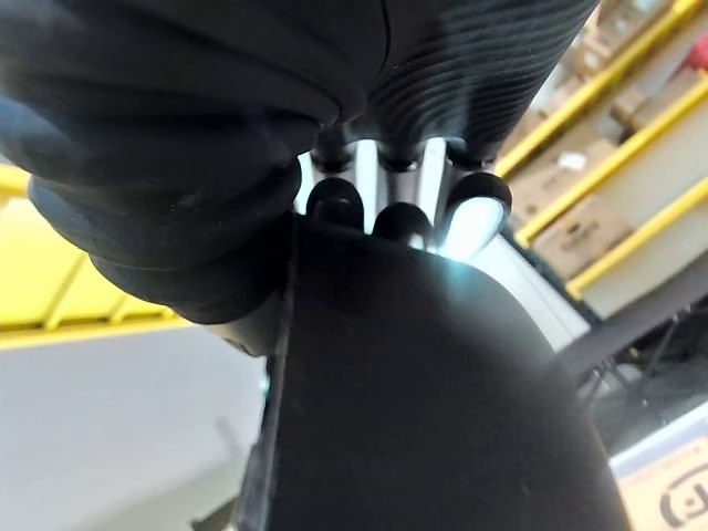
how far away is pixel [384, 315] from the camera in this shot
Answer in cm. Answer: 6.1
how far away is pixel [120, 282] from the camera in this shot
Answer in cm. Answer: 6.5
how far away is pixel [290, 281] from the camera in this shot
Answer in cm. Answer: 6.3
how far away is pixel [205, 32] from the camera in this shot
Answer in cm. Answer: 3.9
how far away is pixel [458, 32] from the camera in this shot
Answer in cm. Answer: 5.9
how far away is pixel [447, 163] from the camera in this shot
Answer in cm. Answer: 10.6
